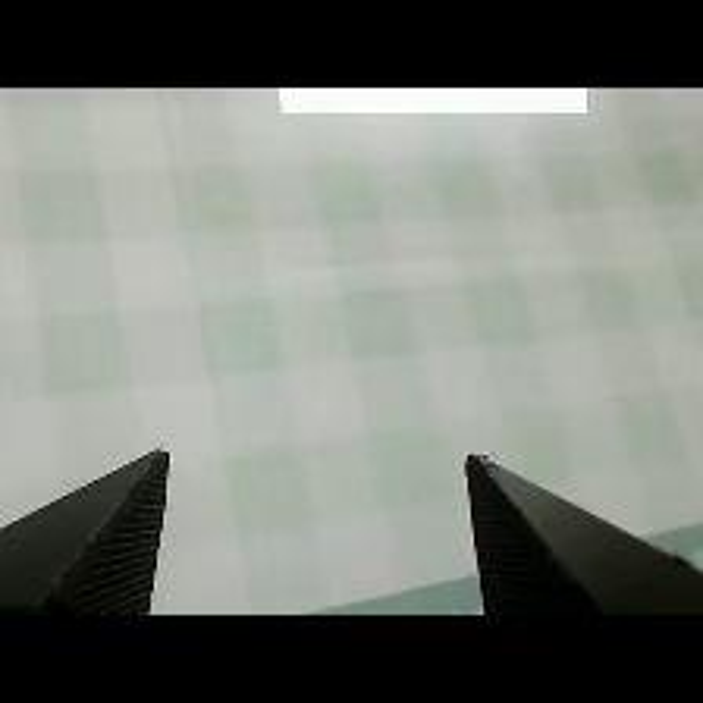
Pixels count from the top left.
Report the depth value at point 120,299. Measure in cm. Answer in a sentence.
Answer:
The z-distance from the camera to point 120,299 is 37.2cm.
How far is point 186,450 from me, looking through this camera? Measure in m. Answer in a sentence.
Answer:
Point 186,450 is at a depth of 0.362m.
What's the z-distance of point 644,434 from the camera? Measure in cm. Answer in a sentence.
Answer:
The camera sees point 644,434 at a depth of 43.8cm.
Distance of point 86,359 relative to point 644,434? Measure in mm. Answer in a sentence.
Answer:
The straight-line distance between point 644,434 and point 86,359 is 313mm.
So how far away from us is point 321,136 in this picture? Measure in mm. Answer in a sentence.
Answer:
From where the picture was taken, point 321,136 is about 431mm away.
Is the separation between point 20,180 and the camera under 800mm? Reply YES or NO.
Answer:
YES.
